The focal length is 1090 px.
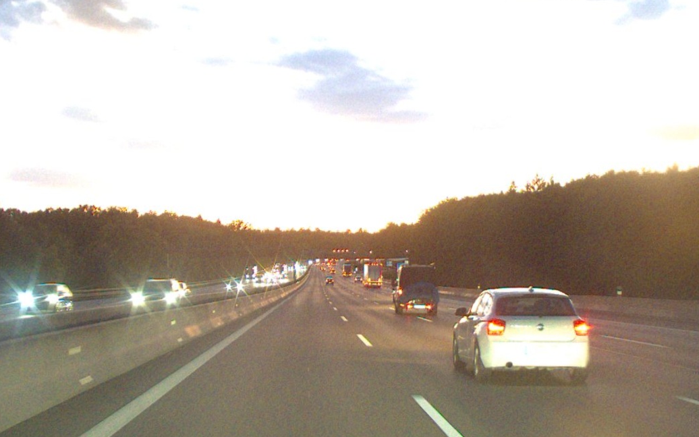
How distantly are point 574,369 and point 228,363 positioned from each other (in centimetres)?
658

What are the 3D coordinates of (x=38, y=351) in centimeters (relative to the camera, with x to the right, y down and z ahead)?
(-376, 153, 1302)

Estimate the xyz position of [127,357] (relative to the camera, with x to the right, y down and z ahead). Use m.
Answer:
(-3.76, 2.25, 18.30)

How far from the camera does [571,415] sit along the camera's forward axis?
12.3 m

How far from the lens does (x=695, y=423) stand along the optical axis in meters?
11.6

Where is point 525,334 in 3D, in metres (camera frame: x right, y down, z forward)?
(2.49, 1.56, 15.31)

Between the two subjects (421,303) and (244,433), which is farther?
(421,303)

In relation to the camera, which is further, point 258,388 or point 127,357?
point 127,357

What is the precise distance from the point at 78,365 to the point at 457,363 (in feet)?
24.2

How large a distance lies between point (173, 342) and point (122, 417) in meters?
12.4

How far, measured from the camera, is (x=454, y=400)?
13659 millimetres

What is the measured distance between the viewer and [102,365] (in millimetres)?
16298

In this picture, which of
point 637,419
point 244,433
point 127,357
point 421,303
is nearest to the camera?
point 244,433

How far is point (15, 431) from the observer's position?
10.7 metres

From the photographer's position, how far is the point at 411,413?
40.5ft

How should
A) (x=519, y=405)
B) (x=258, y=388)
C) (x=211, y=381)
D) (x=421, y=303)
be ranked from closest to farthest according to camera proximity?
1. (x=519, y=405)
2. (x=258, y=388)
3. (x=211, y=381)
4. (x=421, y=303)

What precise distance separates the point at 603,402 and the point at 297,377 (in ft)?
16.8

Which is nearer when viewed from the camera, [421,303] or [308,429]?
[308,429]

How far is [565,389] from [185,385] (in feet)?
17.7

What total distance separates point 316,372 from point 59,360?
16.4 feet

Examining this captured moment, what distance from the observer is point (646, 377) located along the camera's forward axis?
16.9 metres

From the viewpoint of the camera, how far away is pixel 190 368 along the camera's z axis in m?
18.2

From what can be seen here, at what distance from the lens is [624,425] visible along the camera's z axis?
1141 centimetres
